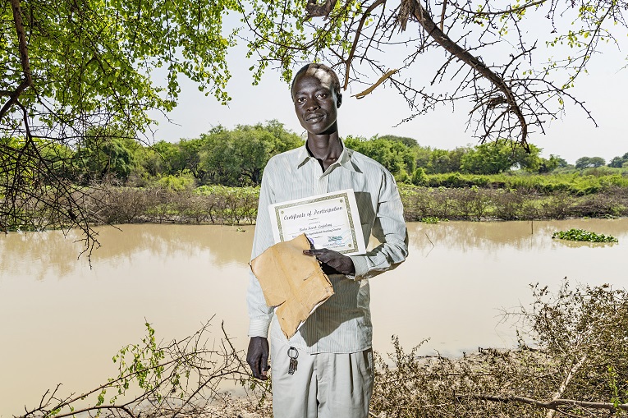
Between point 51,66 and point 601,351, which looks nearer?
point 601,351

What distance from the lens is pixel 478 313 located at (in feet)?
26.3

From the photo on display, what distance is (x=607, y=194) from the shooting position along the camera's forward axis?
21.5 metres

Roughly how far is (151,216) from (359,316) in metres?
17.6

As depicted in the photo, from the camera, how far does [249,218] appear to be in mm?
17734

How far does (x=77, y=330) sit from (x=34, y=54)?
13.6 feet

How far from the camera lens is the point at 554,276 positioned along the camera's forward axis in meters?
10.6

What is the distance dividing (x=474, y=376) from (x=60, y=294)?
8764 mm

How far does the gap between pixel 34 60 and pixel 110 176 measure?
197 cm

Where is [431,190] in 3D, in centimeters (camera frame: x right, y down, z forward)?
(548, -88, 2291)

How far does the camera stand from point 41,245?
47.7 feet

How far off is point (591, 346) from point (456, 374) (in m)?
0.98

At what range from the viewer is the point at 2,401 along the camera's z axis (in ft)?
17.4

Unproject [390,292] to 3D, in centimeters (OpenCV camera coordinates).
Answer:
(144, 158, 928)

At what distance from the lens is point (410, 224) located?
18359 mm

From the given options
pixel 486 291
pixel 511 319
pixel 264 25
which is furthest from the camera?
pixel 486 291

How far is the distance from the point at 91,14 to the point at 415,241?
11.4m

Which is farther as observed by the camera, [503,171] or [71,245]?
[503,171]

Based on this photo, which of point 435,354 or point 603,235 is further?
point 603,235

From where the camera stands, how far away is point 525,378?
358 cm

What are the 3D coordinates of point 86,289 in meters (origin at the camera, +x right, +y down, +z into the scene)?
(-4.63, 1.64, 9.99)

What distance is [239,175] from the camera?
107 feet

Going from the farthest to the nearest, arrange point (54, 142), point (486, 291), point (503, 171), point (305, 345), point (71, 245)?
1. point (503, 171)
2. point (71, 245)
3. point (486, 291)
4. point (54, 142)
5. point (305, 345)
